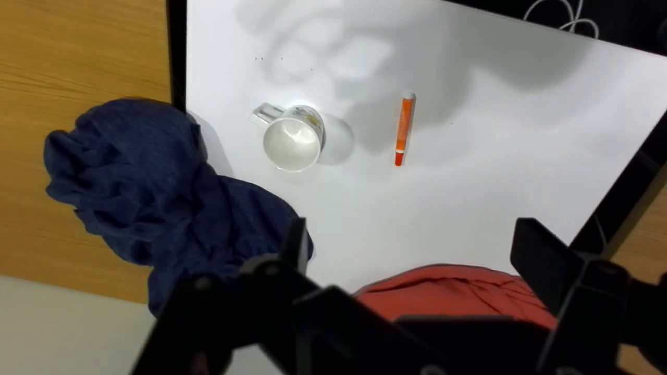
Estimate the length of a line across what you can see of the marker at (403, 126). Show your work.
Physical size: about 12.6 cm
Edges: (398, 165), (409, 91)
Size in pixels = sqrt((409 - 398)^2 + (165 - 91)^2) = 75 px
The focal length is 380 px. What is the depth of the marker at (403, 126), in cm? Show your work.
Distance = focal length * physical size / size in pixels = 380 * 12.6 / 75 = 63.8 cm
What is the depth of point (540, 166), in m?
0.662
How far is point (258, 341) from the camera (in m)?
0.116
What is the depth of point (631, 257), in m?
0.728
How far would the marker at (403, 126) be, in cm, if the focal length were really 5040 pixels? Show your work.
Distance = focal length * physical size / size in pixels = 5040 * 12.6 / 75 = 846.7 cm
